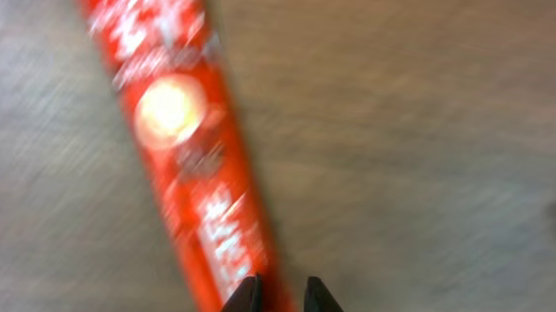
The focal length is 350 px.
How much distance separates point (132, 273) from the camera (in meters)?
0.108

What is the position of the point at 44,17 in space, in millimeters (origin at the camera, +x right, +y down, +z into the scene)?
(-70, -42, 105)

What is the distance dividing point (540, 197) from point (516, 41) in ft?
0.182

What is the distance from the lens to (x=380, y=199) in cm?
11.5

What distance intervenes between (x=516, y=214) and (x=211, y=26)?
0.122 metres

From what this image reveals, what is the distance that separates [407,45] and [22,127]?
0.124 m

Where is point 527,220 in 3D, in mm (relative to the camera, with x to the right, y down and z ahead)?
(88, 23, 120)

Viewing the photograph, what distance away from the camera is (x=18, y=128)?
0.105 meters

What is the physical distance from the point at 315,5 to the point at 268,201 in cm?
6.5

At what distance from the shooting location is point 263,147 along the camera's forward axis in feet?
0.366

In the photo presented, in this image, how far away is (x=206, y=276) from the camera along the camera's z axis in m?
0.104

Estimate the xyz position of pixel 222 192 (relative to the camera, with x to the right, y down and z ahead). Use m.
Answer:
(-0.016, 0.011, 0.103)

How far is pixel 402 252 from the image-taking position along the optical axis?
11.6 centimetres

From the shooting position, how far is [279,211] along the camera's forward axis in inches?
4.41

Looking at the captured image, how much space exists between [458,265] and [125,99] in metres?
0.120

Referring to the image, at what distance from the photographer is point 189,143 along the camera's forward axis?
10.2 cm

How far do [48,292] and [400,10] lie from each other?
144 mm

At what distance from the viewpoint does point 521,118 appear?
0.391ft
